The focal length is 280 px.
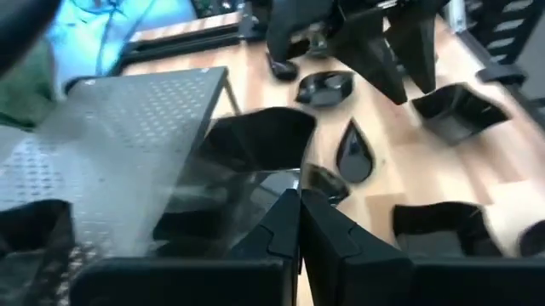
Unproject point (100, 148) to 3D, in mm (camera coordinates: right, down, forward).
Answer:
(-173, -7, 273)

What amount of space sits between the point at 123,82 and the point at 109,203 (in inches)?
7.71

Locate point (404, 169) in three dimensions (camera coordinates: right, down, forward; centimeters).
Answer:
(16.5, 1.8, 35.0)

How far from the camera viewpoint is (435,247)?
0.28 metres

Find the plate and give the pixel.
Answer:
(255, 144)

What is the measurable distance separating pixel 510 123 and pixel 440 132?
0.09m

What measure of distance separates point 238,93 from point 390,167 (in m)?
0.31

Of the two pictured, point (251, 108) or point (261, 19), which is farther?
point (261, 19)

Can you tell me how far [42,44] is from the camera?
14.35 inches

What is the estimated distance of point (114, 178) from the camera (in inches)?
9.55

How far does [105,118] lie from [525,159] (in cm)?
49.2

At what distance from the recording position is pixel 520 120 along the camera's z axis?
0.36 m

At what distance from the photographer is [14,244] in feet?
0.67

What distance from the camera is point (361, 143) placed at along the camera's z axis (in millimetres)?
370

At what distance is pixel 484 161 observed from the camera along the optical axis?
334mm

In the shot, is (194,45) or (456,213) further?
(194,45)

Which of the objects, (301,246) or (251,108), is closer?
(301,246)

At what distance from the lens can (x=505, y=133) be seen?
1.161 feet
